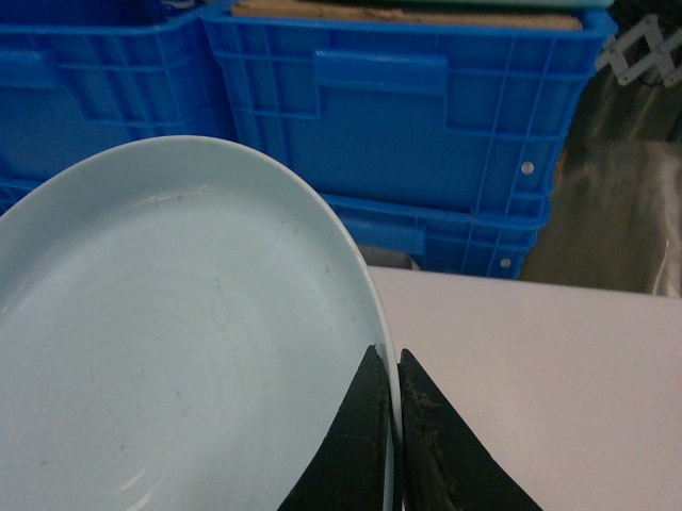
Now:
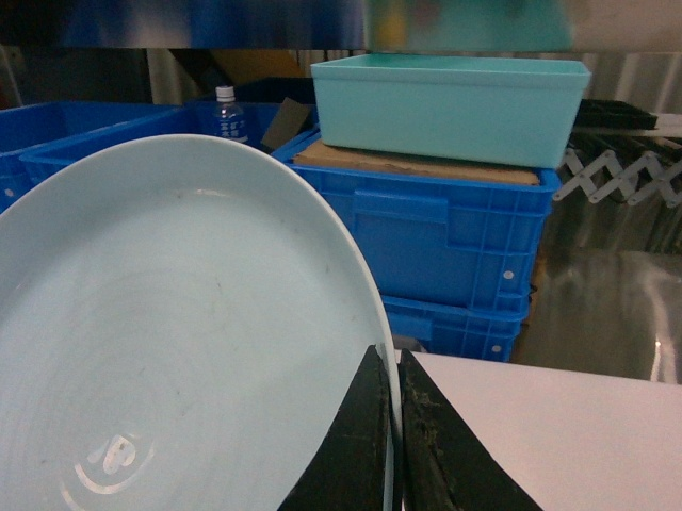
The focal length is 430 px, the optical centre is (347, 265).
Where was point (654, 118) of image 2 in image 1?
out of view
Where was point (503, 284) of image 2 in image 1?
[519, 181]
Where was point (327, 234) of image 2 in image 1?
moved
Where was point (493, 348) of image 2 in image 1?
[502, 262]
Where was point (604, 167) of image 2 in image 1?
[642, 38]
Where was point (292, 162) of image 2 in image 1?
[229, 15]
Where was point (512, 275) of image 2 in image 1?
[532, 168]
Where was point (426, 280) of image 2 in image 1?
[418, 178]
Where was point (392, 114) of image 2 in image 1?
out of view
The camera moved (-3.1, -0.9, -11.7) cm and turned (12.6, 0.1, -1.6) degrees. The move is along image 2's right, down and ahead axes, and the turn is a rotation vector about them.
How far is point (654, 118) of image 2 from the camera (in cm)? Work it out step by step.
Match in image 1: out of view, so can't triangulate
Depth by eye ~ 129.7 cm
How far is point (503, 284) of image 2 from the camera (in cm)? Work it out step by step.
Match in image 1: (519, 181)
Lens distortion: small
With the camera's turn undone = (519, 181) rotated by (-12.6, -0.1, 1.6) degrees = (516, 281)
Disparity in x = 516 - 503 = 13 px
Pixels from centre = 516 - 347 = 169 px
Depth = (focal length * move right - pixels from centre * move ahead) / disparity = (430 * (-3.1) - 169 * (-11.7)) / 13 = (-1333 - (-1977.3)) / 13 = 644.3 / 13 = 49.6 cm
